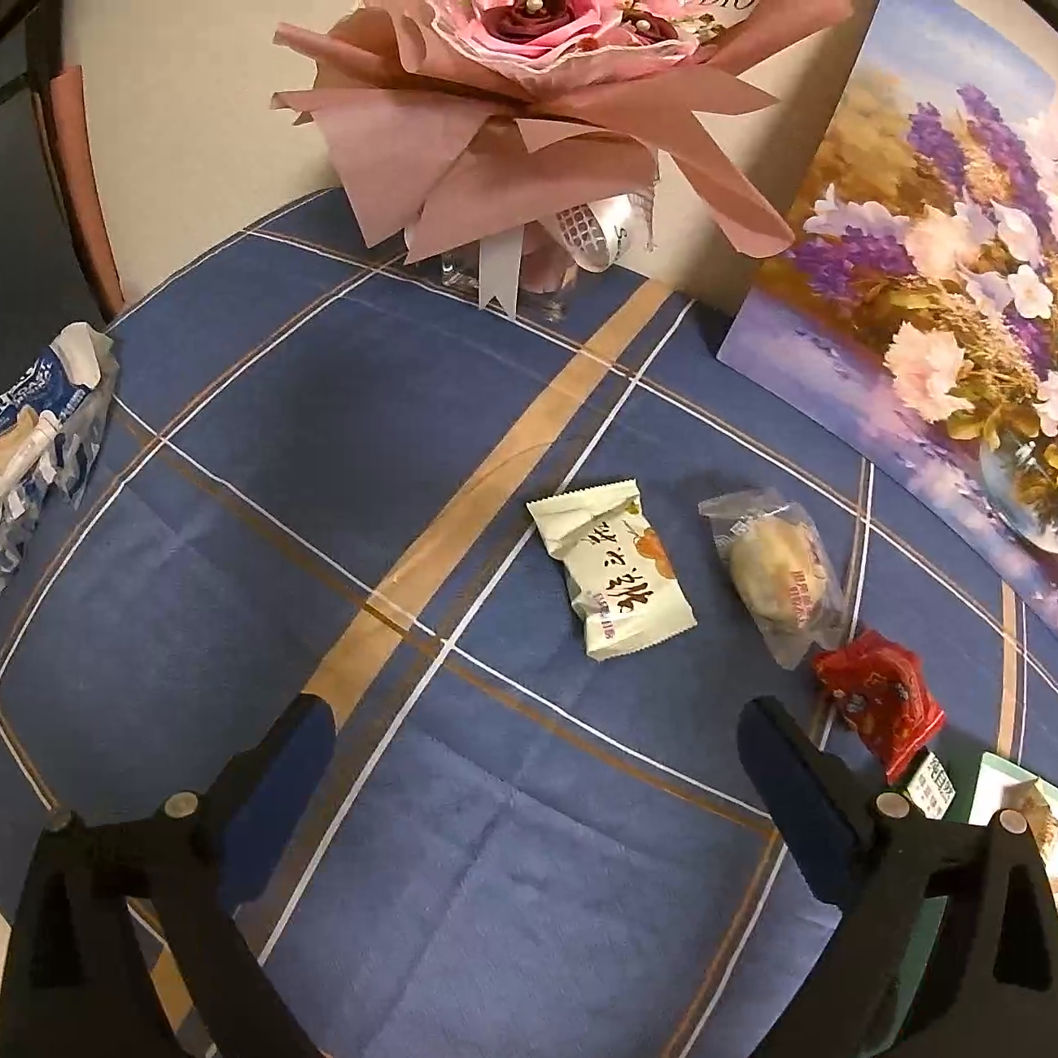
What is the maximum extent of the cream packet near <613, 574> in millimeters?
91 mm
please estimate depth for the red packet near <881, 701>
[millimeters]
207 mm
